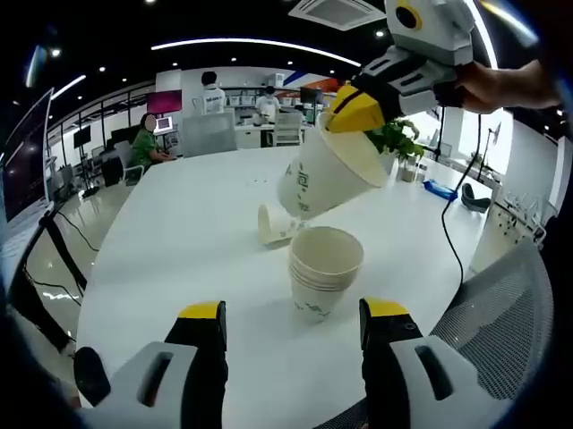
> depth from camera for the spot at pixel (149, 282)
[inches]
Its depth is about 9 in.
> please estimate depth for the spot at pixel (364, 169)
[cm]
Approximately 13 cm.
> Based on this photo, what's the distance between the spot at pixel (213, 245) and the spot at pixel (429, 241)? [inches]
Somewhere around 19 in.
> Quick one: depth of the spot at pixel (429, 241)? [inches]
Its depth is about 14 in.
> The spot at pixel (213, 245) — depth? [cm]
Roughly 34 cm from the viewpoint.
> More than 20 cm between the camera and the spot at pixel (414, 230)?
yes
